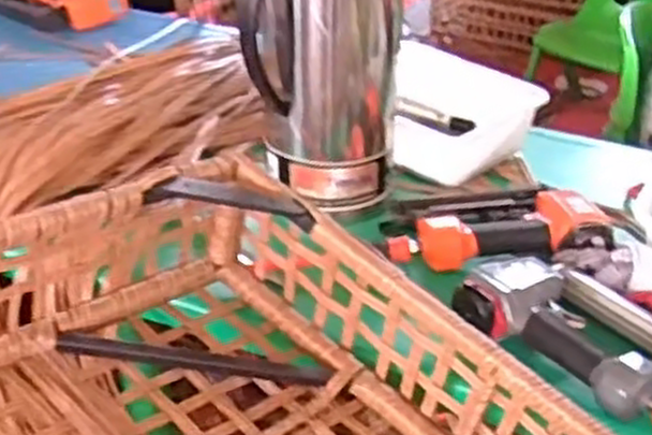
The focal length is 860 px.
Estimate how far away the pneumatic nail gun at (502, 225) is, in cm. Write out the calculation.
Edge pixels: (384, 240), (622, 219)
True span ≈ 26.8 cm
Span in the image = √((622 − 384)² + (240 − 219)²) = 239 px
Distance = focal length × true span / span in the image = 860 × 26.8 / 239 = 96.4 cm
